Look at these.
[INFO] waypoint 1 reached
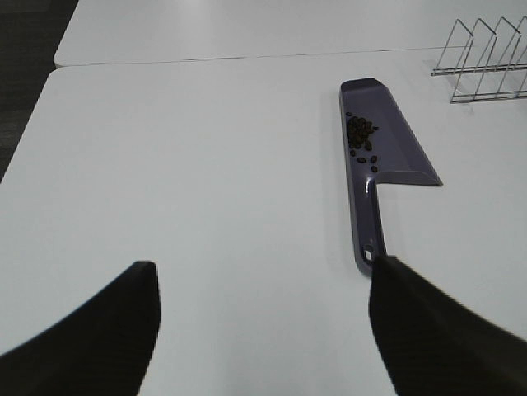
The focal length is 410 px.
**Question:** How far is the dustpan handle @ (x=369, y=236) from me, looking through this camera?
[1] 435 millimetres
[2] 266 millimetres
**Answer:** 1

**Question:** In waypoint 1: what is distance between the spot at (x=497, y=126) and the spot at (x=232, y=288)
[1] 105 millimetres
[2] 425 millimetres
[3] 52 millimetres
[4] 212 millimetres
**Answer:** 2

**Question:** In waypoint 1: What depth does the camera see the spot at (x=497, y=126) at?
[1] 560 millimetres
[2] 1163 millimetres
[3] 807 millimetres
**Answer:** 1

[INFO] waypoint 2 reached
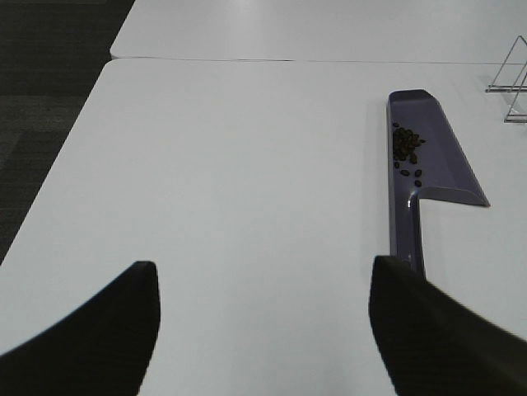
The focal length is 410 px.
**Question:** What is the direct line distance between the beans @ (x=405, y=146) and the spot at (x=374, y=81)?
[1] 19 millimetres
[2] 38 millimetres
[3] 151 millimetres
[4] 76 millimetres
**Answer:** 3

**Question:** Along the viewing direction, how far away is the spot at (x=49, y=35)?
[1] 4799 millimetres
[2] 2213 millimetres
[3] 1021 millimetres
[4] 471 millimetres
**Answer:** 2

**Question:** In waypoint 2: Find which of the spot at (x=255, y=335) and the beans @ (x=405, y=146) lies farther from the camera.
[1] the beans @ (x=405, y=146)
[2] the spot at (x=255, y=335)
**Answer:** 1

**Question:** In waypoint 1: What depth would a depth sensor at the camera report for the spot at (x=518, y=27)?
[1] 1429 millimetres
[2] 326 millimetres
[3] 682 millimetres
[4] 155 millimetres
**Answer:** 3

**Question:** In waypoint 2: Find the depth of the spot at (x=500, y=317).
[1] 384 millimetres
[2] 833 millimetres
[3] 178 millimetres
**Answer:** 1

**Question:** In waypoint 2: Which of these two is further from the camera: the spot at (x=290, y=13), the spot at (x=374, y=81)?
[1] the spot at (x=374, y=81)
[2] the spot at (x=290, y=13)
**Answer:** 2

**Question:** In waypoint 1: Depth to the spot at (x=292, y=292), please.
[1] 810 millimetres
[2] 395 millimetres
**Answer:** 2

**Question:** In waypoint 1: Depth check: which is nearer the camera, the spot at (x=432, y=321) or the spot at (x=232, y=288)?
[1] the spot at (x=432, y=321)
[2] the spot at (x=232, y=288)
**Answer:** 1

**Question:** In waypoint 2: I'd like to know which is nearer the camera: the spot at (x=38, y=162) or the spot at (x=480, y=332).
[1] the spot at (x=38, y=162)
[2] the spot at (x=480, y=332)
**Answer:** 2

